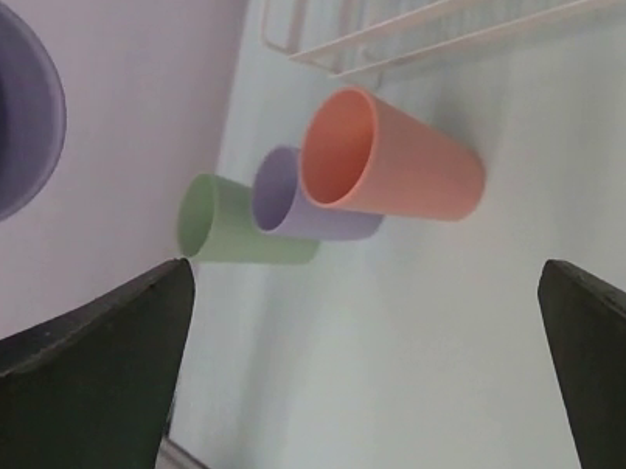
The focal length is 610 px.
Query: Which sideways error, left or right from the camera's view, does the pale green cup @ 216,230 have when the gripper is the reference?
A) right
B) left
Result: B
Query: Poking the pale green cup @ 216,230 so it moves away from the image's vertical centre line: left or right side?
A) right
B) left
Result: A
Query: Which side of the photo, top or bottom, should a crop start from so that the salmon-pink cup @ 372,159 disappears before the pale green cup @ 216,230?
A) top
B) bottom
Result: A
